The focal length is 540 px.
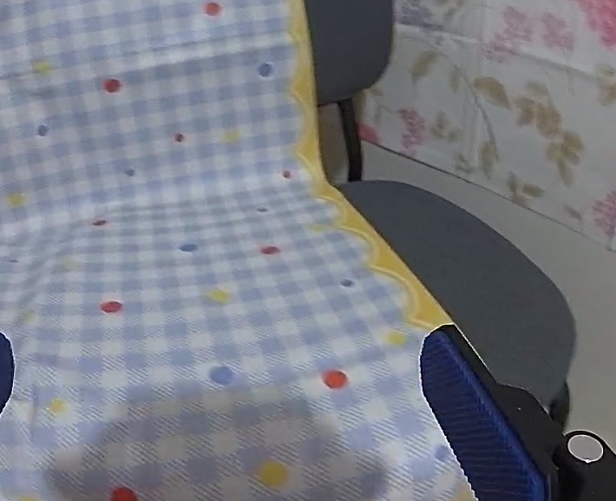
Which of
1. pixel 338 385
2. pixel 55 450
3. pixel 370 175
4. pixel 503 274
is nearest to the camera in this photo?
pixel 55 450

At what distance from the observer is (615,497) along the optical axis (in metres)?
0.065

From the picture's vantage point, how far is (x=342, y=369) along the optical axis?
13.60 inches

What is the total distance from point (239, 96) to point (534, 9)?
0.346m

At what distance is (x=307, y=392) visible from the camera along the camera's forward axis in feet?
1.078

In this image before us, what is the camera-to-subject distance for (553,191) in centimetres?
59.0

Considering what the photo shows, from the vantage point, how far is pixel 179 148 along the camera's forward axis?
0.550m

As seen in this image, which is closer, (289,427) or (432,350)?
(432,350)

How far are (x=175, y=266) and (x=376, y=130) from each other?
44.0 centimetres

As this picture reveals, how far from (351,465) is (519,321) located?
169 millimetres

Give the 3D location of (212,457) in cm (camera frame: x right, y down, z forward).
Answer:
(-5.0, 11.8, 28.5)

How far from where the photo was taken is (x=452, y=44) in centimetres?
61.7

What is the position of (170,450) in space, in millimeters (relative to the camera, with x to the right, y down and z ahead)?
(-74, 116, 284)

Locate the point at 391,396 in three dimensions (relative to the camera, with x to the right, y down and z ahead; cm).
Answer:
(5.4, 9.1, 32.6)

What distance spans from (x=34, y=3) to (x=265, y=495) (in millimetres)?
476

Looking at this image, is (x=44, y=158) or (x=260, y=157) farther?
(x=260, y=157)

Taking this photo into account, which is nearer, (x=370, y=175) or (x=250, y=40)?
(x=250, y=40)

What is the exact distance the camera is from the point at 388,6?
1.797 feet

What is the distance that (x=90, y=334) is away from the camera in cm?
35.5

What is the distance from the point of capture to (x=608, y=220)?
0.543 metres

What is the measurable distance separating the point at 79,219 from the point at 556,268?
56.8 cm

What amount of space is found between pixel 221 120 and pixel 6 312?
0.297 metres

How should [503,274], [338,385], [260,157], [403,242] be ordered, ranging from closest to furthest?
[338,385]
[503,274]
[403,242]
[260,157]
